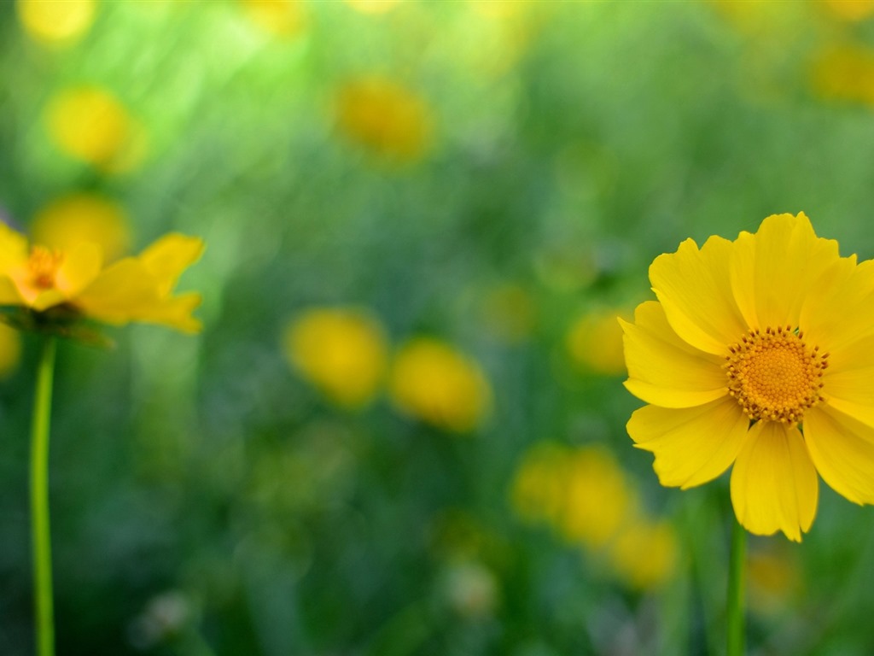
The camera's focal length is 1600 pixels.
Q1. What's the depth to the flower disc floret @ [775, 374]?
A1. 27.6 cm

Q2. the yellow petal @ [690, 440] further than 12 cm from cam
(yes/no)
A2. yes

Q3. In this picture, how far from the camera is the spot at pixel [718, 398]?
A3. 27.8 cm

